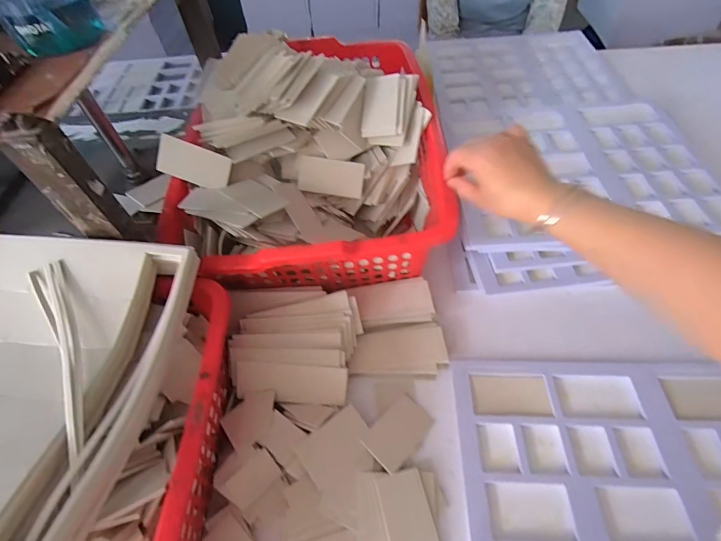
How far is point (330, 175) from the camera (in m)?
0.575
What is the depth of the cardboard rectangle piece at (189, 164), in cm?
53.1
